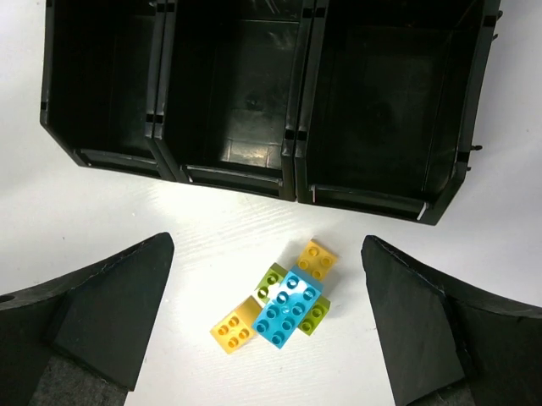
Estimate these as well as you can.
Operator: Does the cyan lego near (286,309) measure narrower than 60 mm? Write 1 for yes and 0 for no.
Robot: 1
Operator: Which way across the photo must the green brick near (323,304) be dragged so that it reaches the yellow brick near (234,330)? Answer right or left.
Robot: left
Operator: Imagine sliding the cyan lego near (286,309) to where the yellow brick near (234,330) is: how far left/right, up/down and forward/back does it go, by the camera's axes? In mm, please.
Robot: left 52 mm / down 43 mm / forward 65 mm
